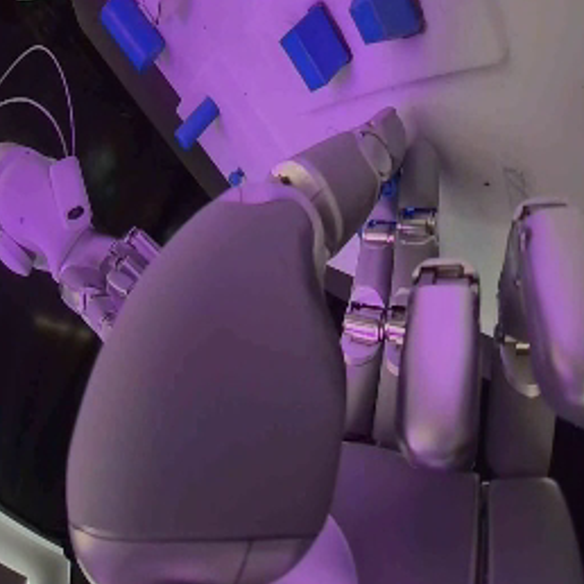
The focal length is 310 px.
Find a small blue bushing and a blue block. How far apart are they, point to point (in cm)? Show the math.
Small blue bushing: pixel (315, 46), depth ≈ 10.4 cm
Blue block: pixel (383, 5), depth ≈ 7.4 cm
Gap in the image plane ≈ 2.0 cm
Depth gap = 10.4 - 7.4 = 3.0 cm
Distance = √(gap in the image plane² + depth gap²) = √(2.0² + 3.0²) = 3.6 cm
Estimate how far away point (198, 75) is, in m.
0.237
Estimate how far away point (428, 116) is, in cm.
11.9
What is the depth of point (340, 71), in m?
0.122
